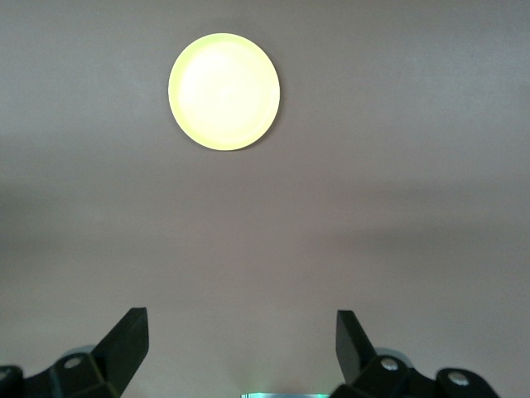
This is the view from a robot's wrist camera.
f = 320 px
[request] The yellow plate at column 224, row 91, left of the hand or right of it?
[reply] left
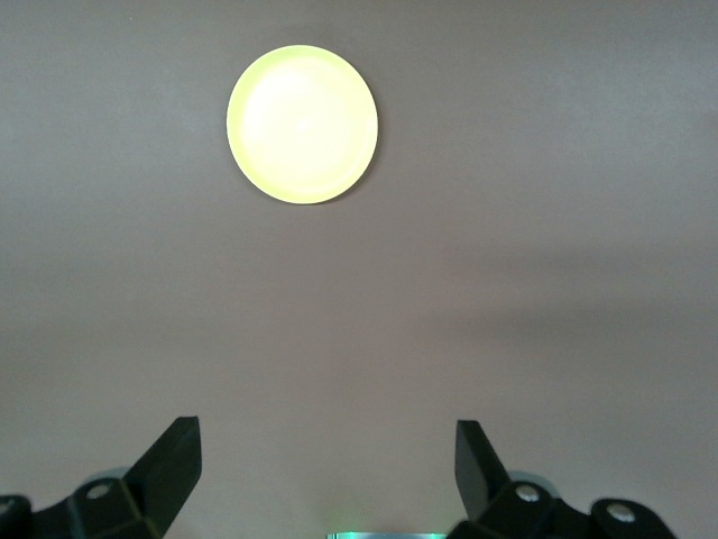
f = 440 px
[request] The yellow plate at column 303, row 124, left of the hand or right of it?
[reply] left
